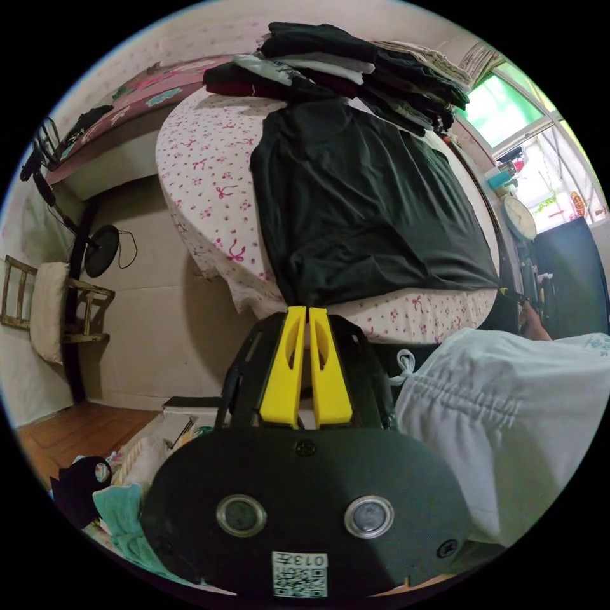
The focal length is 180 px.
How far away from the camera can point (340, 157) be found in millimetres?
267

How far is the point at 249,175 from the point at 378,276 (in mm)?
245

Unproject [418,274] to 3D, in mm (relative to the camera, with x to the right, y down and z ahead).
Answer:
(189, -57, 268)

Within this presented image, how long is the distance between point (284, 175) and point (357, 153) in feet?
0.64

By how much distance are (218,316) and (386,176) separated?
0.91 meters

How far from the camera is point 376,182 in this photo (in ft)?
0.92

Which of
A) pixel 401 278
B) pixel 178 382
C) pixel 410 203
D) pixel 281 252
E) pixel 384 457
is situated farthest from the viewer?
pixel 178 382

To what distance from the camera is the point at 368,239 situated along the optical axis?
250mm

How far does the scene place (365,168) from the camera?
280 millimetres

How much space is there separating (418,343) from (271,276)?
24.8 centimetres

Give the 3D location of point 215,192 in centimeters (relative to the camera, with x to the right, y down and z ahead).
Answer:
(-13.1, -16.2, 20.1)

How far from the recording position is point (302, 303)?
202mm

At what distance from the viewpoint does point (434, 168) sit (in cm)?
38.3

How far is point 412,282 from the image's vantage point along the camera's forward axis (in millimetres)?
262

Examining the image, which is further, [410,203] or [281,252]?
[410,203]

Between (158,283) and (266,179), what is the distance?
0.97 meters

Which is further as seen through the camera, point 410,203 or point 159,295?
point 159,295

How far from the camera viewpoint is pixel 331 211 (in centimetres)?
23.9

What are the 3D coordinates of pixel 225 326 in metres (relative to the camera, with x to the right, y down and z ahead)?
(-0.429, 0.098, 0.867)

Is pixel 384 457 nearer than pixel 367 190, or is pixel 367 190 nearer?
pixel 384 457

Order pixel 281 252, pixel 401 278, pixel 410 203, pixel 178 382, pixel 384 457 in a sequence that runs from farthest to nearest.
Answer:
pixel 178 382 → pixel 410 203 → pixel 401 278 → pixel 281 252 → pixel 384 457

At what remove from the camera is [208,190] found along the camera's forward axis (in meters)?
0.20

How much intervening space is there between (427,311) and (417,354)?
75 mm
